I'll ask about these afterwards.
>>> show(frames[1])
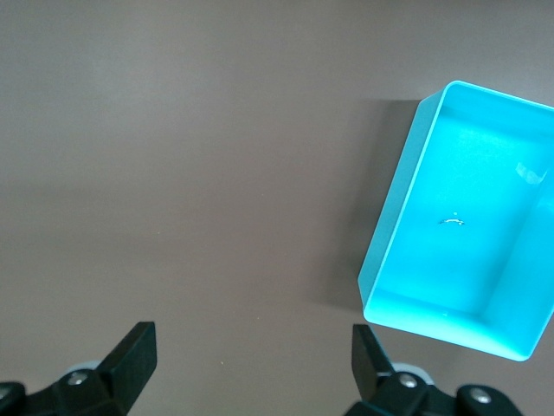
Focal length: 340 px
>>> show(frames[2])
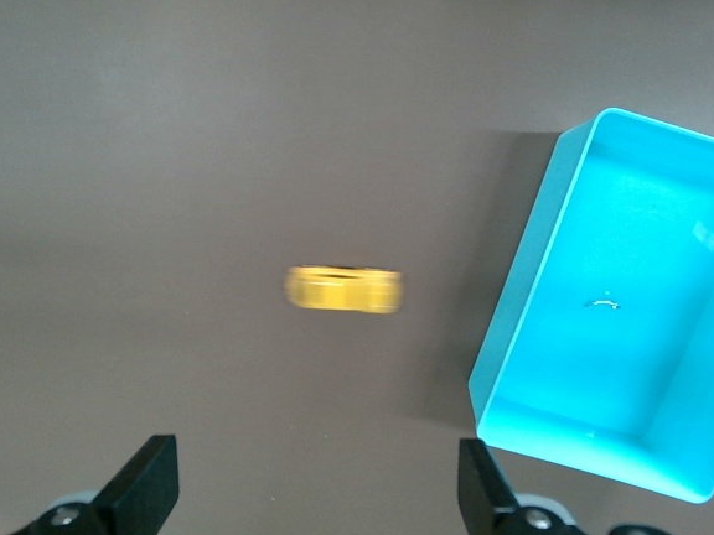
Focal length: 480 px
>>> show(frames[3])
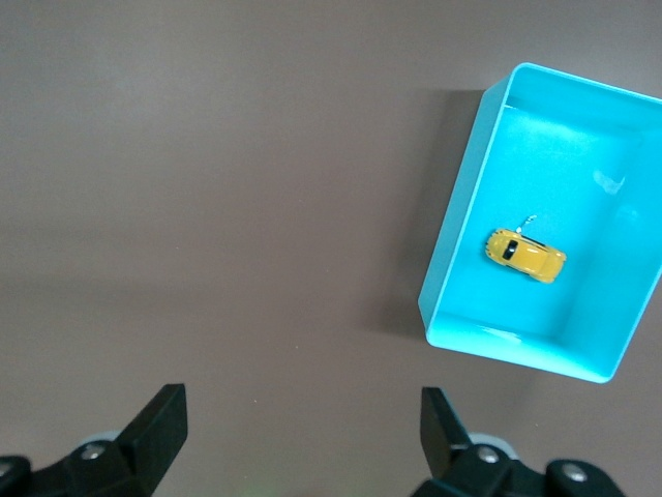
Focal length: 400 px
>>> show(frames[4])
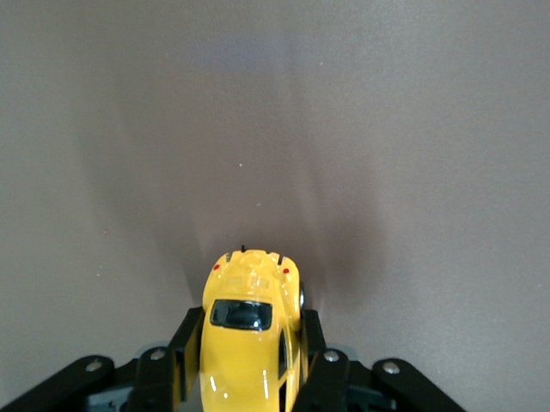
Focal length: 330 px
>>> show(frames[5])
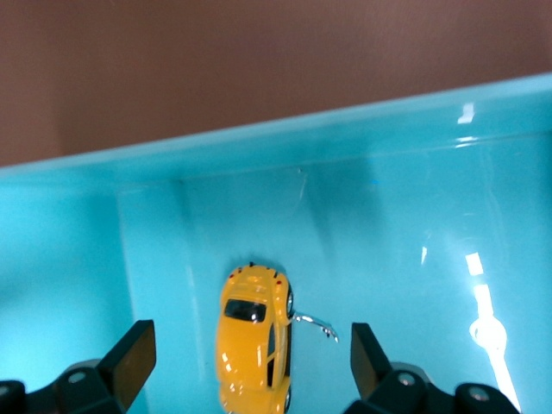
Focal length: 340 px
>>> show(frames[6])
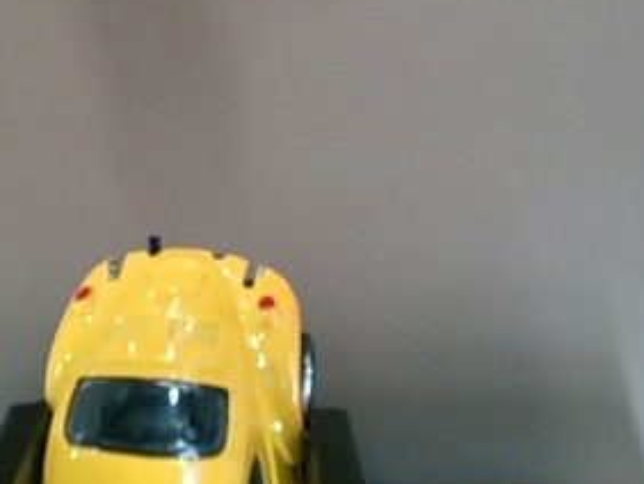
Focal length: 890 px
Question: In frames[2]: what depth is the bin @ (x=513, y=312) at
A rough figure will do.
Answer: 462 millimeters

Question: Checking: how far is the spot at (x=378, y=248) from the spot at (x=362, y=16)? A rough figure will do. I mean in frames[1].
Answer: 323 millimeters

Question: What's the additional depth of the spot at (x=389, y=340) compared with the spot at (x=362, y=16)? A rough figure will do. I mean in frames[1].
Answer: 113 millimeters

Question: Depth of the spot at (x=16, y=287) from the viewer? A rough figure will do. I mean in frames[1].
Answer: 570 millimeters

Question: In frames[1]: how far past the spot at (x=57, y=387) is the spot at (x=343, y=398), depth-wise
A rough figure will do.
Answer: 501 millimeters

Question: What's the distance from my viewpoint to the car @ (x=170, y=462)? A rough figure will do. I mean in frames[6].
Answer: 145 millimeters

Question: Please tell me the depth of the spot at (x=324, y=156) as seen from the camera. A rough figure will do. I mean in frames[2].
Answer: 505 millimeters

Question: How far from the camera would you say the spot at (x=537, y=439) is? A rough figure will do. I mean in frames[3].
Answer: 627 millimeters

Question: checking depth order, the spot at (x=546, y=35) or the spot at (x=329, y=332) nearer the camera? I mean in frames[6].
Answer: The spot at (x=546, y=35)

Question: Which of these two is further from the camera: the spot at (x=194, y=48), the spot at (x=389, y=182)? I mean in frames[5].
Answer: The spot at (x=194, y=48)

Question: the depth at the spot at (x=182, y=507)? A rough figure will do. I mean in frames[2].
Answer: 597 millimeters

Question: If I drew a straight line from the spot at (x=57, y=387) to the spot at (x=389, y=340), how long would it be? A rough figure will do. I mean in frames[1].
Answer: 562 millimeters

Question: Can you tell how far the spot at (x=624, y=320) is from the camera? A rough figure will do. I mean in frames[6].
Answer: 323 millimeters

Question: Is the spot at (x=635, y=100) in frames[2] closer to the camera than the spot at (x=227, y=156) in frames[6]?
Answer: No

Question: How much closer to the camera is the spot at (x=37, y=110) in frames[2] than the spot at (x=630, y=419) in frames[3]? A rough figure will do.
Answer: 117 millimeters

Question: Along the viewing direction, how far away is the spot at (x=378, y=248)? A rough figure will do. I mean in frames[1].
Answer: 474 millimeters

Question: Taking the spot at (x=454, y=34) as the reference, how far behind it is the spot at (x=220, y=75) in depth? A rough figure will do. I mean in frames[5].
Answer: 44 millimeters

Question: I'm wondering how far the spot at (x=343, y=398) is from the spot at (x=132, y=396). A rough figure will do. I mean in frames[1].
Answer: 575 millimeters

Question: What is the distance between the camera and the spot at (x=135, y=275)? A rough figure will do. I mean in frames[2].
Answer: 536 millimeters

